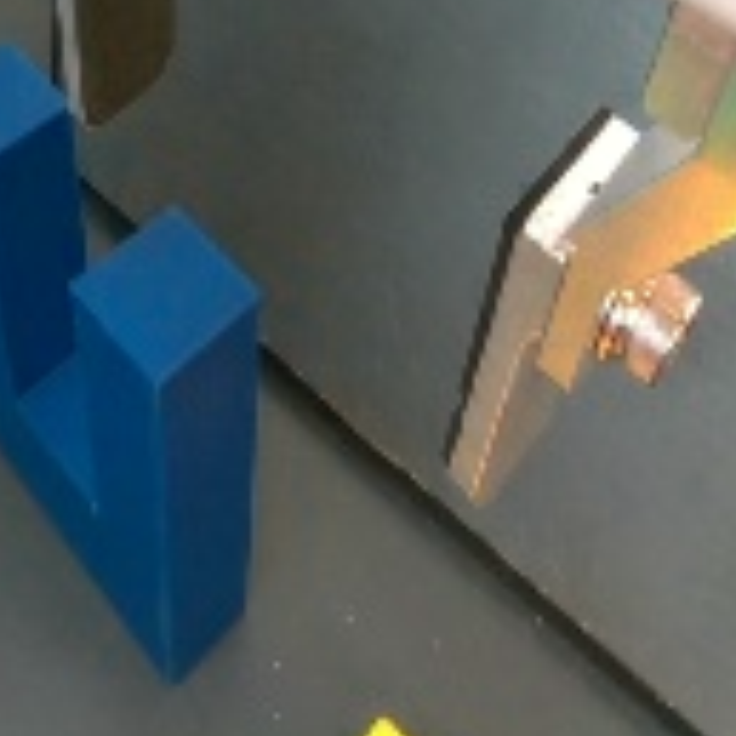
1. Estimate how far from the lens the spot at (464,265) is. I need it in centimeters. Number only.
28.9
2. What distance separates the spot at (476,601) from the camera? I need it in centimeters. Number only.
28.1
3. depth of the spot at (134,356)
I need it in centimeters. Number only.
18.0
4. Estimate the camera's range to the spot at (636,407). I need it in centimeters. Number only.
27.0
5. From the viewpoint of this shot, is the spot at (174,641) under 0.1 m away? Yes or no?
No
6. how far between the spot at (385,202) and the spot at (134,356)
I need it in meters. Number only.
0.136
